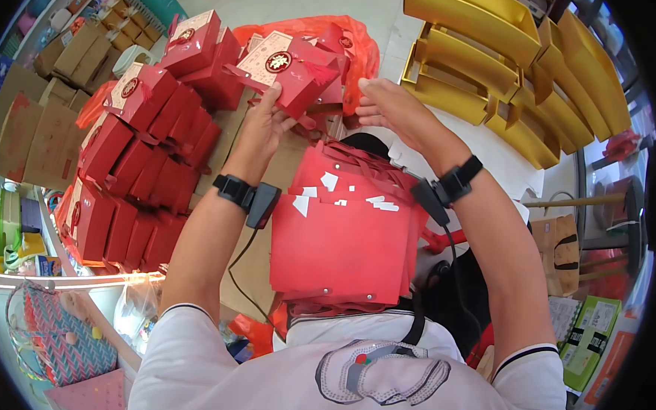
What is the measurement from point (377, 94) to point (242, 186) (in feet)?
0.759

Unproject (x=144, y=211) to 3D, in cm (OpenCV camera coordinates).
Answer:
(-45.3, 1.7, 43.8)

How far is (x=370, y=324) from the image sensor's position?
0.319 metres

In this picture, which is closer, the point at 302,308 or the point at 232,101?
the point at 302,308

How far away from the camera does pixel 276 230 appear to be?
1.307ft

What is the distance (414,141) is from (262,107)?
236 mm

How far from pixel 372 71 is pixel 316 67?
478 millimetres

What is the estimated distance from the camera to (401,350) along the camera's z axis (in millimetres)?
253

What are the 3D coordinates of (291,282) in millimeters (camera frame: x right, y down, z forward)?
(-61, 135, 378)

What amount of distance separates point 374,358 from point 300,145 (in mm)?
495

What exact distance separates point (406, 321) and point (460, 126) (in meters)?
0.355

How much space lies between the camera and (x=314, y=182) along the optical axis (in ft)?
1.292

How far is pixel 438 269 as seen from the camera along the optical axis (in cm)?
75.5

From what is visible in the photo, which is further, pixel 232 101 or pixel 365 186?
pixel 232 101

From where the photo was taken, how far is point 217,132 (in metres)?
0.611

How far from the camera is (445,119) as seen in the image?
37.0cm

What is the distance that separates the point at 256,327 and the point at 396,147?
2.148 feet

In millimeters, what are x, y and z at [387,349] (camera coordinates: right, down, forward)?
(82, 189, 252)

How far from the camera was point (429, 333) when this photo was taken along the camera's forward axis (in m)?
0.298

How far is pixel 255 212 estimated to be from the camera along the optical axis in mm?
324
